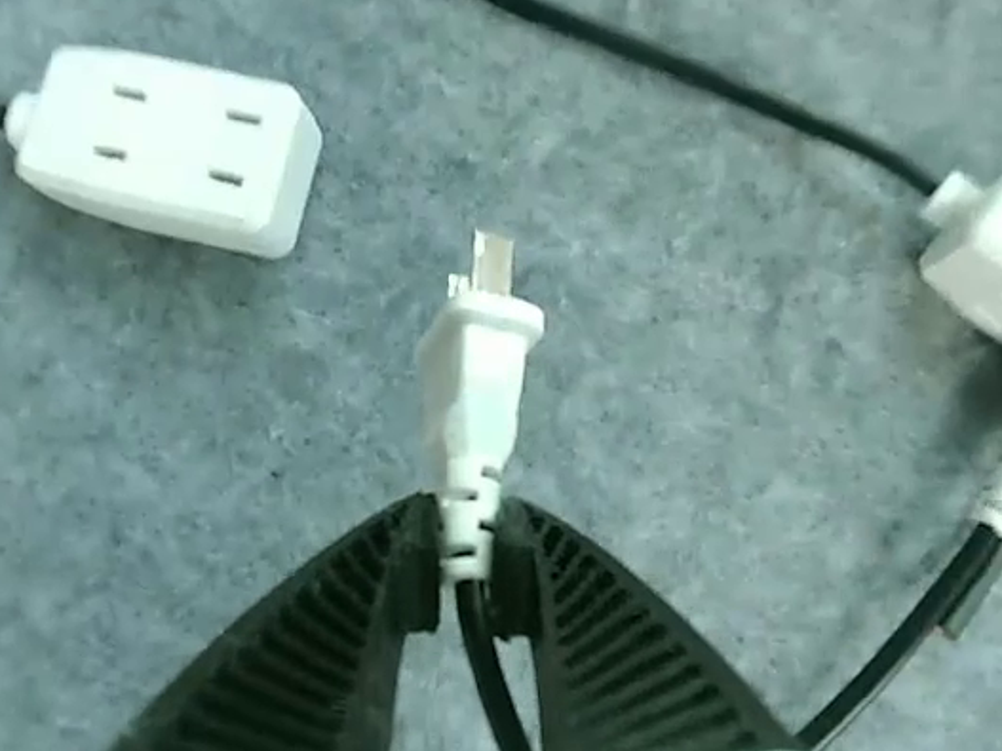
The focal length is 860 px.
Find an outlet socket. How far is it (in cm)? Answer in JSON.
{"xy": [164, 143], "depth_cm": 15.3}
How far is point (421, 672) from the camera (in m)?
0.16
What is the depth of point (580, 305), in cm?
17.6
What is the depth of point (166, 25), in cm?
17.7
